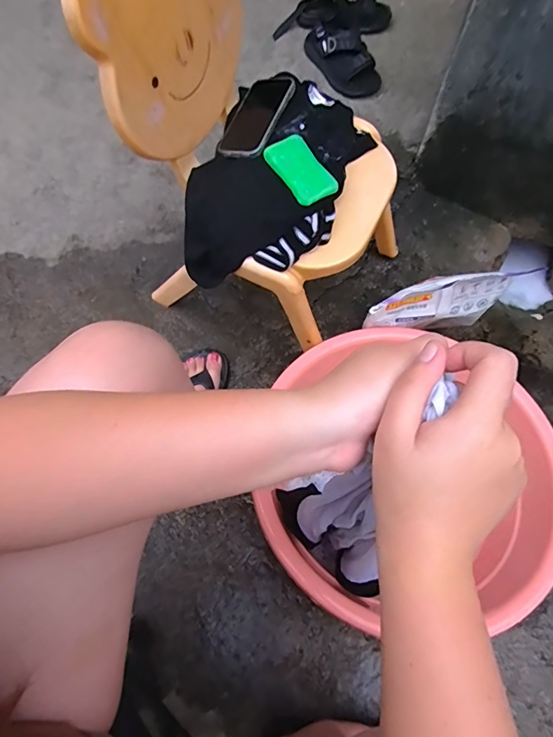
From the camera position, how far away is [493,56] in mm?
721

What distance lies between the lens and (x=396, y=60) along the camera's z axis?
0.991 metres

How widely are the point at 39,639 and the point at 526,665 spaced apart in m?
0.648

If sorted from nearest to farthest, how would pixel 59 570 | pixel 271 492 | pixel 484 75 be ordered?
1. pixel 59 570
2. pixel 271 492
3. pixel 484 75

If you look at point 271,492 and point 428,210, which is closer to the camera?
point 271,492

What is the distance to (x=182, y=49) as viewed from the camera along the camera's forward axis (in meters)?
0.518

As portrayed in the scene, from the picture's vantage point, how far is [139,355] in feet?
1.085

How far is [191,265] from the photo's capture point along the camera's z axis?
0.646 metres

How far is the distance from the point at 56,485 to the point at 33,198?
3.090 ft

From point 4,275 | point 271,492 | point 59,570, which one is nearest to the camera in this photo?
point 59,570

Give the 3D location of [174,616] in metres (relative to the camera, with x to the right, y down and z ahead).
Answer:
(-0.152, 0.371, 0.654)

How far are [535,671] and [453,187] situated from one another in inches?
34.79

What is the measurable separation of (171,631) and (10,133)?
1100 mm

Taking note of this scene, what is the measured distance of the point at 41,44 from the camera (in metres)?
1.004

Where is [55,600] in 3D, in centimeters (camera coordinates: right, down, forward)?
(-15.9, 16.8, 31.6)

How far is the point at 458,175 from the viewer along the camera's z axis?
36.22 inches

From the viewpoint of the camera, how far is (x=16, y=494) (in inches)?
9.03

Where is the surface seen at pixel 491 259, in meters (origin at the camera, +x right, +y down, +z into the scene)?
(0.474, -0.241, 0.962)

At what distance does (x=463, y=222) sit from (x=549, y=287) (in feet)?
0.964

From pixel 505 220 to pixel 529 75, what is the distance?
11.91 inches

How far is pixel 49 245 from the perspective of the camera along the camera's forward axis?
0.925m

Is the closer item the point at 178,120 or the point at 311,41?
the point at 178,120

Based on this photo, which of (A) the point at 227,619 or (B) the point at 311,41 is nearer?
(A) the point at 227,619
